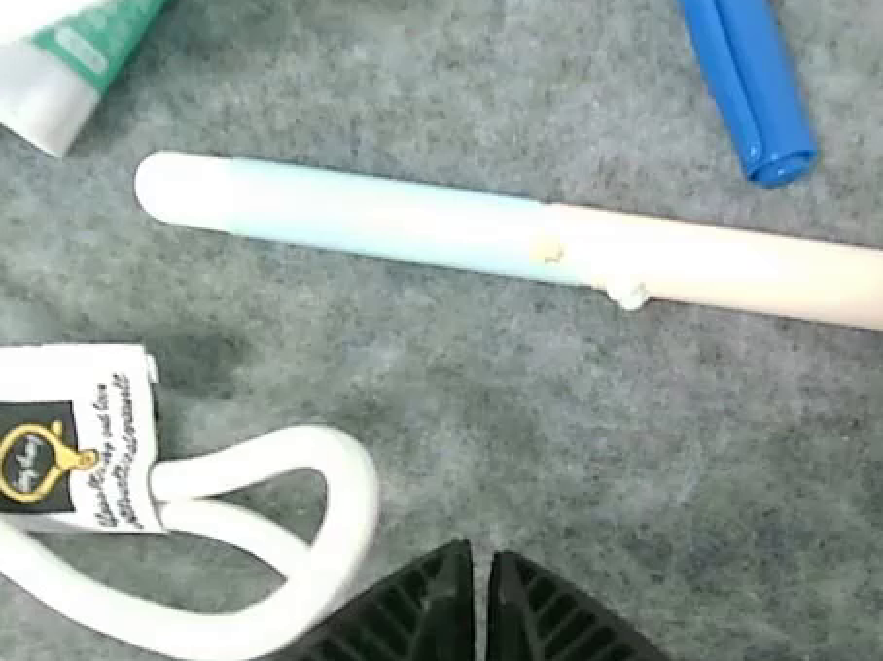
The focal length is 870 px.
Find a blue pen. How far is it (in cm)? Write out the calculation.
Location: (747, 70)
Edge pixels: (706, 81), (787, 54)
Span in pixels = √((787 - 706)² + (81 - 54)²) = 85 px
Real span ≈ 1.3 cm
Depth = focal length × real span / span in pixels = 870 × 1.3 / 85 = 13.3 cm
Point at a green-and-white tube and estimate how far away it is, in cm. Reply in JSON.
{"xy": [65, 51], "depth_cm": 13.8}
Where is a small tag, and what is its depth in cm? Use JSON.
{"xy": [65, 465], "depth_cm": 14.2}
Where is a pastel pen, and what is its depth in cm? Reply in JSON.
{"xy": [588, 253], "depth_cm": 13.7}
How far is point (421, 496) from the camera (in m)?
0.146
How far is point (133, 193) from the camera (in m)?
0.149
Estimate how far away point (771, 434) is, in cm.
14.4
